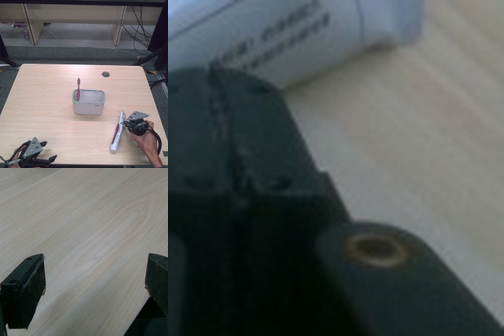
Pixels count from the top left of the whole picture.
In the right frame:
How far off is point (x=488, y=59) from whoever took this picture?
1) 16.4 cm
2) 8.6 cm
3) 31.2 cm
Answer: 1)
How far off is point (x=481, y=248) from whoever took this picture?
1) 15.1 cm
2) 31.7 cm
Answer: 1)
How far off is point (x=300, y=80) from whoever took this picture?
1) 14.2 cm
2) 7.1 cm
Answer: 1)
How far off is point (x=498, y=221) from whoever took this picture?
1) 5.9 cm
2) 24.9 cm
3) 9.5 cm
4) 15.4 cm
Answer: 4)
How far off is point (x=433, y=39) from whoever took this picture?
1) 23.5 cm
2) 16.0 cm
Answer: 2)
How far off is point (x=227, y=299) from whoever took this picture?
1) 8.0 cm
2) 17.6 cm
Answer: 1)
